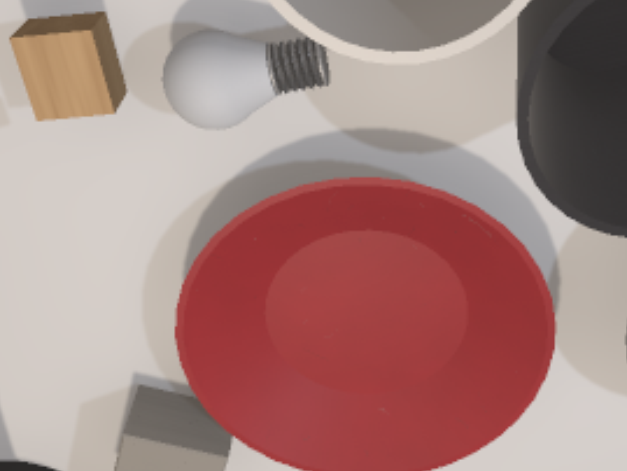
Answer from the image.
How far from the camera would you say the plate located at column 364, row 327 is? 36.8 centimeters or so.
how far apart the plate located at column 364, row 327 and the block located at column 68, row 66 About 14.7 centimeters.
how far away is the bulb located at column 236, row 75 from the camera in this shot Somewhere near 29.1 centimeters.
